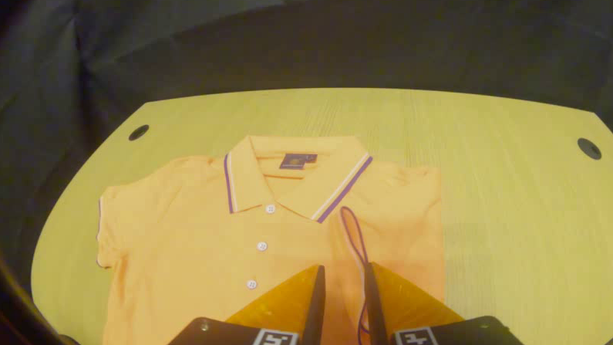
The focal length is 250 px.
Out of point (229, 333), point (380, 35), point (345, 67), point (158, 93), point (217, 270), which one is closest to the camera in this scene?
point (229, 333)

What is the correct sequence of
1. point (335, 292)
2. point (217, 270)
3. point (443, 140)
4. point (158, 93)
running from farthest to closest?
point (158, 93) → point (443, 140) → point (217, 270) → point (335, 292)

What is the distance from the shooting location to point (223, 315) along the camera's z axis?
6.63 inches

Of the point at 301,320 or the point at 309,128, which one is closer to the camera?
the point at 301,320

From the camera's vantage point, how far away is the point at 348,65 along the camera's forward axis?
0.387m

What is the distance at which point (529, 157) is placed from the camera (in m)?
0.217

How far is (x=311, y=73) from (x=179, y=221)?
1.139 feet

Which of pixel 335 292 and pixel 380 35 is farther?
pixel 380 35

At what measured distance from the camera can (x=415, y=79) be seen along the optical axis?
0.369m

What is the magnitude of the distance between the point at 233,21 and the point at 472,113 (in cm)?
45.7

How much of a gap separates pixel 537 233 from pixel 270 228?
0.265 metres

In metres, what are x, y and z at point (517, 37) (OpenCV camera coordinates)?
(0.344, -0.259, 0.235)

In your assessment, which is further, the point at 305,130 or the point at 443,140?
the point at 305,130

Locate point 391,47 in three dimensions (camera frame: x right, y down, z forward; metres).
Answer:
(0.133, -0.234, 0.340)

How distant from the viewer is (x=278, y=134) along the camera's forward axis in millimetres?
336

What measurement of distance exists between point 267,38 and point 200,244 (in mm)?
387

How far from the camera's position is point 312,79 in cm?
42.4

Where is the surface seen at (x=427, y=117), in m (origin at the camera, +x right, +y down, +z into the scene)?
(0.168, -0.087, 0.309)

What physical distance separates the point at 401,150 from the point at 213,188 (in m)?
0.226

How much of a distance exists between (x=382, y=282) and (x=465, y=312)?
0.312ft

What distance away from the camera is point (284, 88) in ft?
1.487

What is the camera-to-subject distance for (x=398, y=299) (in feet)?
0.329

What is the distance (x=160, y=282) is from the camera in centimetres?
19.6
